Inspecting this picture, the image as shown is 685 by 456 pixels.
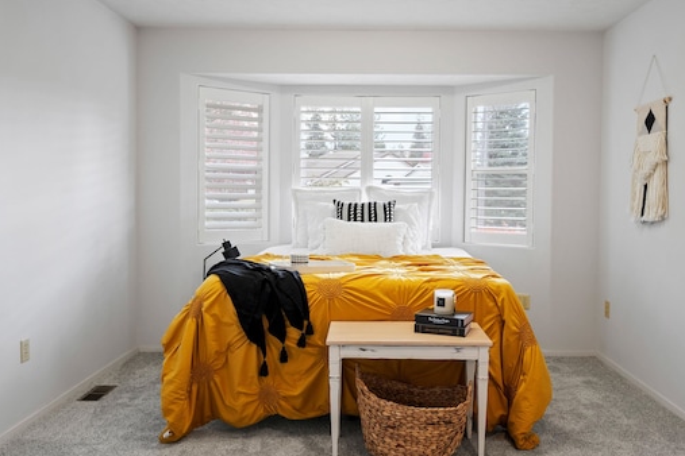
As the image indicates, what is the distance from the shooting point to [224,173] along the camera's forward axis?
170 inches

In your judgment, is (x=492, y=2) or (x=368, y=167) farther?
(x=368, y=167)

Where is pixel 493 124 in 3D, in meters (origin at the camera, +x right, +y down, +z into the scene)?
(1.21, -0.83, 4.30)

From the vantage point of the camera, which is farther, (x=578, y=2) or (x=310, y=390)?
(x=578, y=2)

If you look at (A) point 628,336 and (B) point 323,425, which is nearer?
(B) point 323,425

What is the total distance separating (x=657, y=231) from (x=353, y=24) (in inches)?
96.0

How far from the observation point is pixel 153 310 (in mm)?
4178

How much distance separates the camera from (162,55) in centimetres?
408

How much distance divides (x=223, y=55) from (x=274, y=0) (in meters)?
0.80

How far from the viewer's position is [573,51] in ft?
12.9

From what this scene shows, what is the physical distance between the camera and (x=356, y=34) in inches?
159

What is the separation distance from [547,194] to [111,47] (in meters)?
3.24

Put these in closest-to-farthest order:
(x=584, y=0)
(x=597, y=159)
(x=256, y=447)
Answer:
(x=256, y=447)
(x=584, y=0)
(x=597, y=159)

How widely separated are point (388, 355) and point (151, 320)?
2.46 metres

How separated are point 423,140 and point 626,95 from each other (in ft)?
5.12

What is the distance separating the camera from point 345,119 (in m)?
4.53

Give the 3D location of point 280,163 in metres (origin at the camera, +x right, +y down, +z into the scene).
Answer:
(-0.51, -0.53, 4.53)

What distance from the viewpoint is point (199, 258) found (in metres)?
4.22

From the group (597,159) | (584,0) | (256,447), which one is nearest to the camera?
(256,447)

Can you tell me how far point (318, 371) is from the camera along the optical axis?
2668 millimetres

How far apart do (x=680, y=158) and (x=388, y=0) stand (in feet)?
6.35

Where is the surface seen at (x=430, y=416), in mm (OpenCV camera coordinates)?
(357, 761, 2218)

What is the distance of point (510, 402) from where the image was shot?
8.46ft
